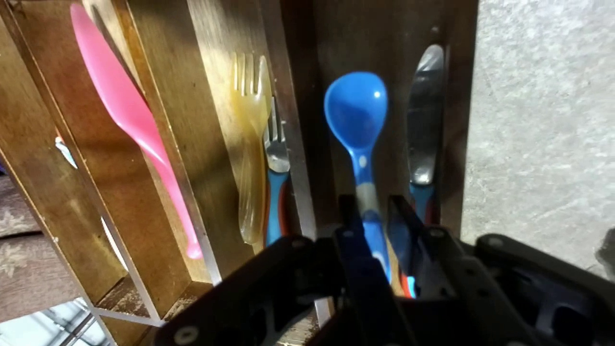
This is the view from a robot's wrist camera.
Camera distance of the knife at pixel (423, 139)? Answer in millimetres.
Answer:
168 millimetres.
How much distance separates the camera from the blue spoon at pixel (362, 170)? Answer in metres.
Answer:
0.164 metres.
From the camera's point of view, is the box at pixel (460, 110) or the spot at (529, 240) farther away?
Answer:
The spot at (529, 240).
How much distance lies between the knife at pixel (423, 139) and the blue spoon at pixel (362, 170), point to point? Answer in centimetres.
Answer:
3.3 centimetres.
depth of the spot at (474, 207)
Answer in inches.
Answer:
36.7 inches.
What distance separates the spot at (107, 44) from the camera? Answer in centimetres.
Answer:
20.1 centimetres.
